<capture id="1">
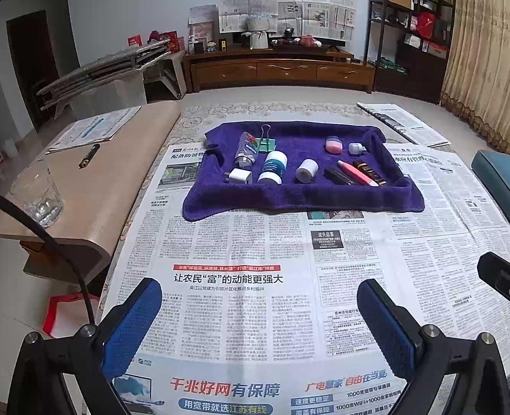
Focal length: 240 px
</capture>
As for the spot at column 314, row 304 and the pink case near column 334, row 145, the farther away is the pink case near column 334, row 145.
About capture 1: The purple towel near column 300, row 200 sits 13.1 inches from the camera.
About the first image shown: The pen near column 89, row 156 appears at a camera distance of 15.6 inches.
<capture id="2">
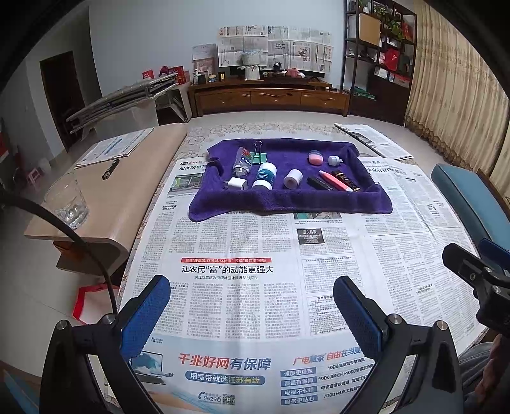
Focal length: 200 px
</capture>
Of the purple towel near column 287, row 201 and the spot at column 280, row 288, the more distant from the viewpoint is the purple towel near column 287, row 201.
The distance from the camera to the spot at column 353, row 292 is 3.4 inches.
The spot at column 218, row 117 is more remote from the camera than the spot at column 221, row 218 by 60.9 inches.
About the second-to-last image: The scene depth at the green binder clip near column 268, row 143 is 17.3 inches.
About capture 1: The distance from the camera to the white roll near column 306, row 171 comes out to 14.2 inches.
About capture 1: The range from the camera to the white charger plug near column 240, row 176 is 13.9 inches.
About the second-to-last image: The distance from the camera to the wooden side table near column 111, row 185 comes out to 13.4 inches.
